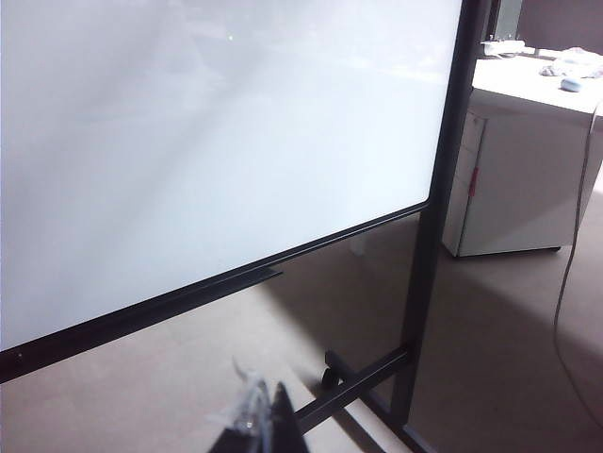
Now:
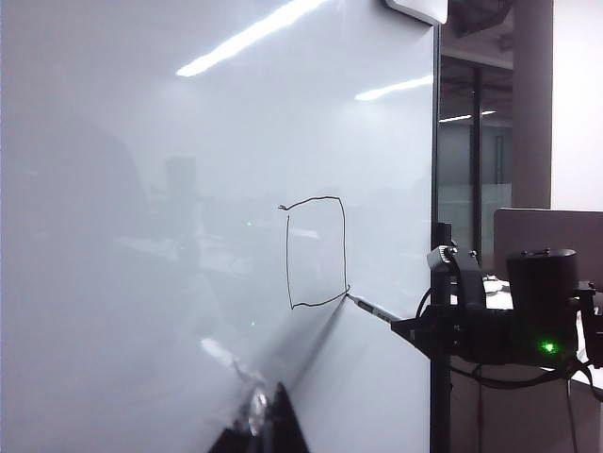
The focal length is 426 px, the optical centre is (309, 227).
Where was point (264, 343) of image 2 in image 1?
out of view
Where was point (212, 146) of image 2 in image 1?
out of view
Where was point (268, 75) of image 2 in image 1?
out of view
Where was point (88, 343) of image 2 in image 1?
out of view
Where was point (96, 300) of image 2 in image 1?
out of view
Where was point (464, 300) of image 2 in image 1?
moved
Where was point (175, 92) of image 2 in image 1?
out of view
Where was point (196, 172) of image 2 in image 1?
out of view
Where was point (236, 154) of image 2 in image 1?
out of view
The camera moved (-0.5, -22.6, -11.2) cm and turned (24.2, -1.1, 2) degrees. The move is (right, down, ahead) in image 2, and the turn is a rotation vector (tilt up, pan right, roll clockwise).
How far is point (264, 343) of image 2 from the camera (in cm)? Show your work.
In image 1: out of view, so can't triangulate
Depth by eye ≈ 54.1 cm
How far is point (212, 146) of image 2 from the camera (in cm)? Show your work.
In image 1: out of view, so can't triangulate
Depth by eye ≈ 48.2 cm
